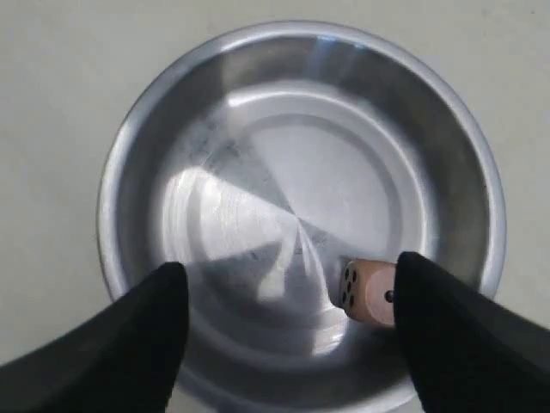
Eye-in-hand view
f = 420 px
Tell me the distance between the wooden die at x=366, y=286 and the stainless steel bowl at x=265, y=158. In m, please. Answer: roughly 0.090 m
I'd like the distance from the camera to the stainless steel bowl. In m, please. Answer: roughly 0.240 m
